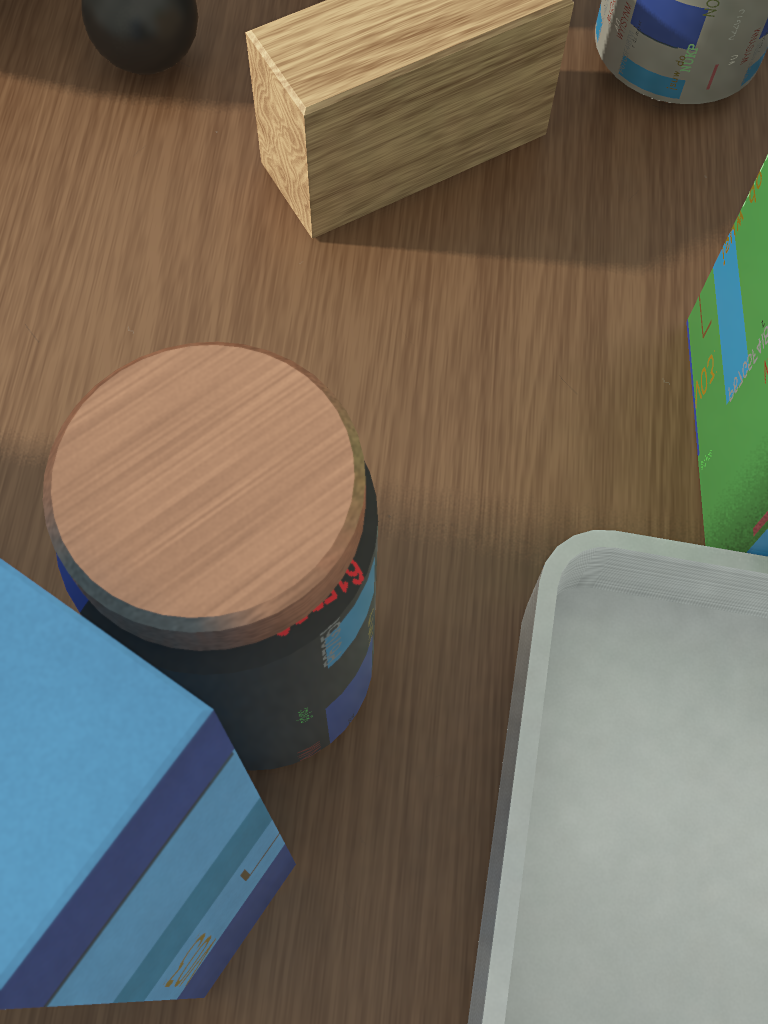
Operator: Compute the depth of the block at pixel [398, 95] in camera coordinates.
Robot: Approx. 32.8 cm
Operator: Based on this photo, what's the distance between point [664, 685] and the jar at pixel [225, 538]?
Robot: Approx. 16.1 cm
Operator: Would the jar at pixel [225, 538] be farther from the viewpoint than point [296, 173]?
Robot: No
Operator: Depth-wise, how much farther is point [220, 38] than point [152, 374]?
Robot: Approx. 19.9 cm
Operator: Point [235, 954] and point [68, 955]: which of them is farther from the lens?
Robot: Point [235, 954]
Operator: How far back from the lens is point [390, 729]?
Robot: Approx. 30.0 cm
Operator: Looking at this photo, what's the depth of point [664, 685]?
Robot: Approx. 30.4 cm
